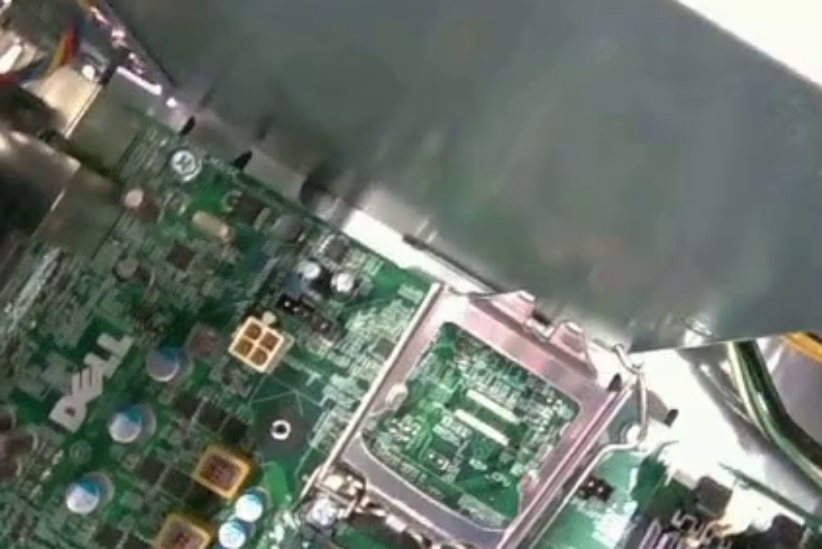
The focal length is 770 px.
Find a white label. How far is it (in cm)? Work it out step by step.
Position in the image: (70, 414)
Edges: (60, 426), (116, 339)
Size in the image = sqrt((116 - 60)^2 + (426 - 339)^2) = 103 px
Physical size ≈ 2.5 cm
Depth = focal length * physical size / size in the image = 770 * 2.5 / 103 = 18.7 cm
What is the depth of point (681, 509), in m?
0.179
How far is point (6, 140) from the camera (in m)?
0.162
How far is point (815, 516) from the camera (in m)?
0.195
